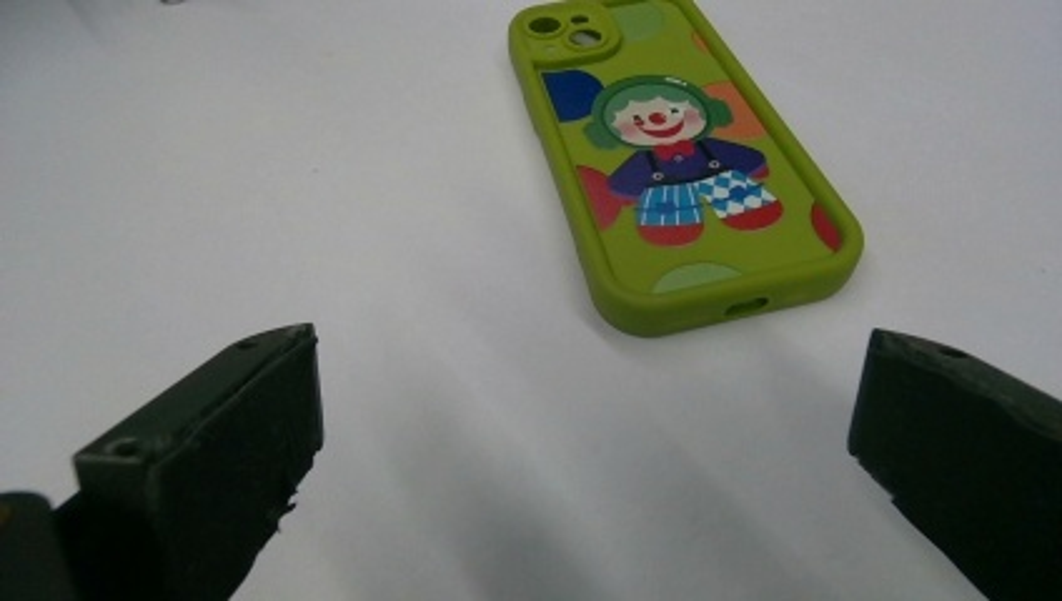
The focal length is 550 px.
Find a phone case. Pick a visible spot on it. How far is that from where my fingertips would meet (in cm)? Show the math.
Where the fingertips would meet: pixel (573, 342), depth ≈ 11.2 cm
Phone case: pixel (717, 231), depth ≈ 15.1 cm
Ahead = object depth − fingertip depth = 15.1 − 11.2 = 3.9 cm
Right of the fingertips ≈ 4.3 cm
Down from the fingertips ≈ -2.8 cm
Total distance = √(ahead² + right² + down²) = √(3.9² + 4.3² + (-2.8)²) = 6.4 cm
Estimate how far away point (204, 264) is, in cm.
17.4
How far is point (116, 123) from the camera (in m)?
0.220
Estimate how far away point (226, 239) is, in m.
0.179
